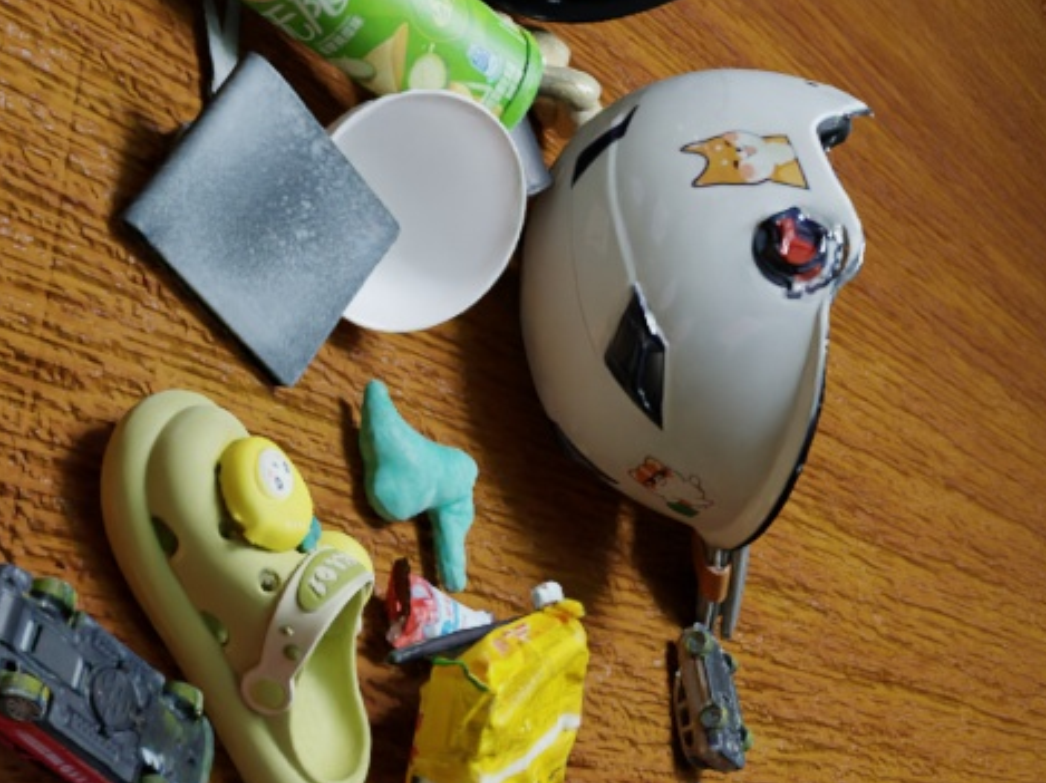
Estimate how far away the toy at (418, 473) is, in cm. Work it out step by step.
Opposite edges: (374, 379), (461, 590)
Physical size: about 11.0 cm
Apparent size = sqrt((461 - 374)^2 + (590 - 379)^2) = 228 px
Focal length: about 2050 px
Distance = focal length * physical size / apparent size = 2050 * 11.0 / 228 = 98.9 cm
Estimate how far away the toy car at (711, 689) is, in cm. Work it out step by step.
Opposite edges: (689, 625), (719, 772)
Physical size: about 8.8 cm
Apparent size = sqrt((719 - 689)^2 + (772 - 625)^2) = 150 px
Distance = focal length * physical size / apparent size = 2050 * 8.8 / 150 = 120.3 cm
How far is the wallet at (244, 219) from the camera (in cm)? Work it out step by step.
Opposite edges: (186, 128), (349, 303)
Physical size: about 10.5 cm
Apparent size = sqrt((349 - 186)^2 + (303 - 128)^2) = 239 px
Distance = focal length * physical size / apparent size = 2050 * 10.5 / 239 = 90.1 cm
